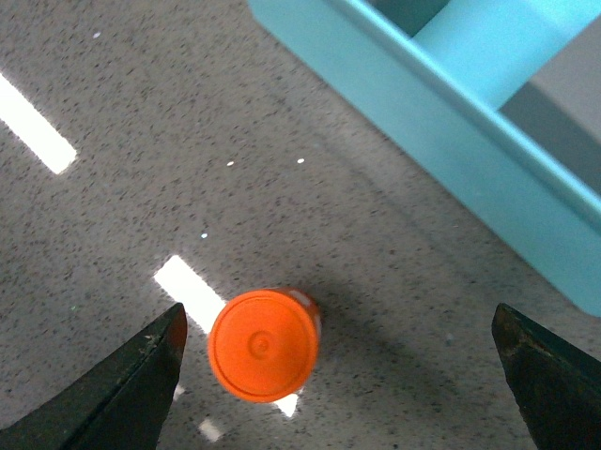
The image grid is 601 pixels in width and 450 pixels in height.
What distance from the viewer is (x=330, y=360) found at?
225 mm

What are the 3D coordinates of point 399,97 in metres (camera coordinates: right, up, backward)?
(0.048, 0.065, -0.183)

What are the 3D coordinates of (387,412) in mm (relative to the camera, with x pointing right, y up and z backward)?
(51, -108, -219)

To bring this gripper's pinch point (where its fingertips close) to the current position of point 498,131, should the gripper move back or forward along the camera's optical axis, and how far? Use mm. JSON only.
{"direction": "forward", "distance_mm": 39}

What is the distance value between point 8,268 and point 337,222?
0.220m

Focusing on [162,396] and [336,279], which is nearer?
[162,396]

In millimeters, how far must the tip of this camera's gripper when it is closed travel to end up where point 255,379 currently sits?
66

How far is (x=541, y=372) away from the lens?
82 millimetres

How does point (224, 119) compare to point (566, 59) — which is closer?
point (566, 59)

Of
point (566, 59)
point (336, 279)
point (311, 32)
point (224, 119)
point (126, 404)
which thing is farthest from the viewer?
point (224, 119)

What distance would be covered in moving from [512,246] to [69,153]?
0.966 ft

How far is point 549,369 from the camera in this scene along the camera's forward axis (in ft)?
0.260

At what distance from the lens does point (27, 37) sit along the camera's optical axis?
0.891ft

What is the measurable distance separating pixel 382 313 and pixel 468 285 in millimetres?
55

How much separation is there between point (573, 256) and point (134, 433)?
191mm

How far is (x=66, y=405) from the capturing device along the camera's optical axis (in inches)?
2.48

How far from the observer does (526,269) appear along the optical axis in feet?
0.740

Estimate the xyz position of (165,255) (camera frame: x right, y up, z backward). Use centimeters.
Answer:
(-8.7, -1.7, -24.1)

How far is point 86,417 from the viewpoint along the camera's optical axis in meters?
0.061

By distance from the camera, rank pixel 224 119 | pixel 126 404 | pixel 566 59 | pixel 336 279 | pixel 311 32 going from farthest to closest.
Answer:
pixel 224 119, pixel 336 279, pixel 311 32, pixel 566 59, pixel 126 404

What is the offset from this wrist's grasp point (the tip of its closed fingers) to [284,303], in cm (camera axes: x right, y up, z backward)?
(-1.5, -0.8, -5.3)

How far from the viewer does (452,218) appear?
0.233 metres

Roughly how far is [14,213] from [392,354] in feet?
0.872

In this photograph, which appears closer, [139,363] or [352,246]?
[139,363]

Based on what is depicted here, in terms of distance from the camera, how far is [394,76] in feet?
0.557

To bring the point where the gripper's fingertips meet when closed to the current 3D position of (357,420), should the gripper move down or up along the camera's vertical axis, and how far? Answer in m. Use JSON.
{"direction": "down", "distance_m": 0.090}

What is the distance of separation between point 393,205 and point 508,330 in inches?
5.87
